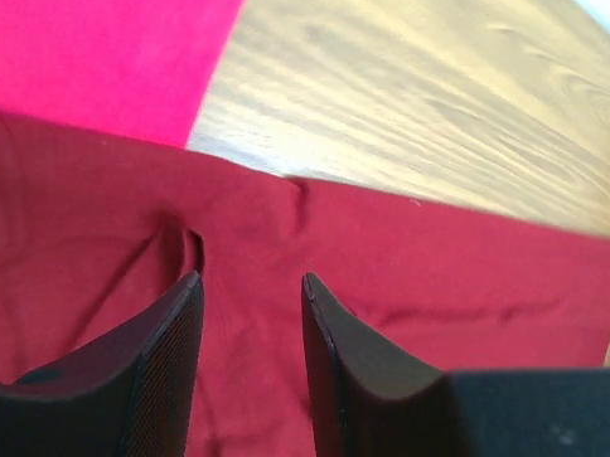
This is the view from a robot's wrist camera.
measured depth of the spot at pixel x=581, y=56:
17.3 in.
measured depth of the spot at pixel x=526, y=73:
15.8 in.
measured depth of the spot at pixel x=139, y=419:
3.0 in.
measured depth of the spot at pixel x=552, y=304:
18.4 in.
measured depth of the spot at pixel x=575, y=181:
18.4 in.
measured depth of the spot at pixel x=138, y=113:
8.6 in.
